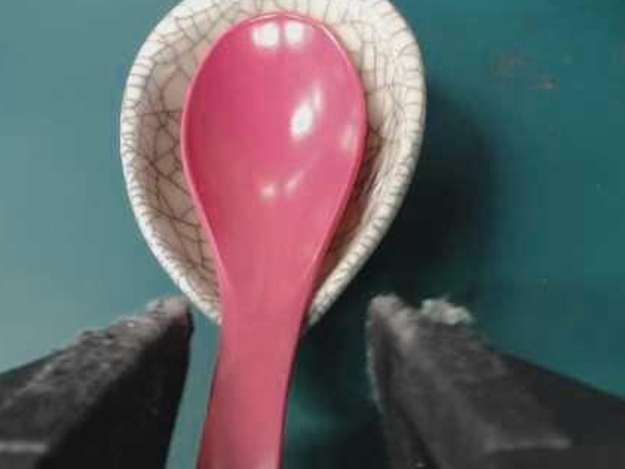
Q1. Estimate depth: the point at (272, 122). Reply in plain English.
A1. It's 0.203 meters away.

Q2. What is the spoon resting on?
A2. A cream crackled dish

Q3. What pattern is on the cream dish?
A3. A network of fine dark crackle lines

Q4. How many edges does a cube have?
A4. A cube has 12 edges.

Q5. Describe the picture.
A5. A shiny pink spoon rests on a cream crackle-patterned dish on a teal surface, with dark gripper fingers on either side.

